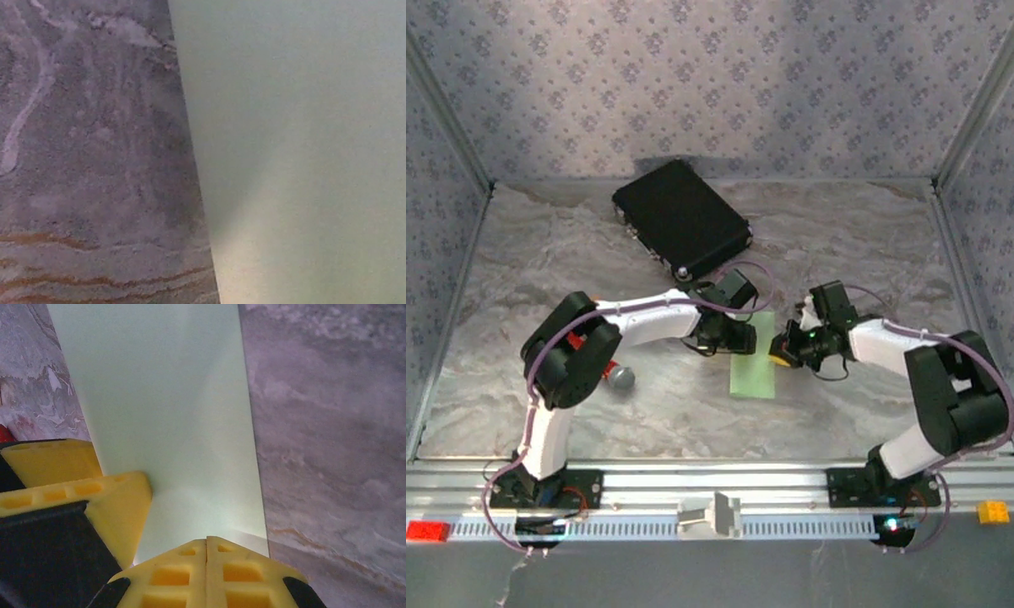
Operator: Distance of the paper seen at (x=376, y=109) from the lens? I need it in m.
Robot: In camera coordinates, the paper seen at (x=376, y=109) has a depth of 0.088 m.
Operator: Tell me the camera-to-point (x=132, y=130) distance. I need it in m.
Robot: The camera sees point (x=132, y=130) at a depth of 0.082 m.
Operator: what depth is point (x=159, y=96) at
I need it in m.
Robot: In this image, the depth of point (x=159, y=96) is roughly 0.082 m.
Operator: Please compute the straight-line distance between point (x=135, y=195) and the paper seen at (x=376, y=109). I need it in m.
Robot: Measured in 3D, the distance from point (x=135, y=195) to the paper seen at (x=376, y=109) is 0.047 m.
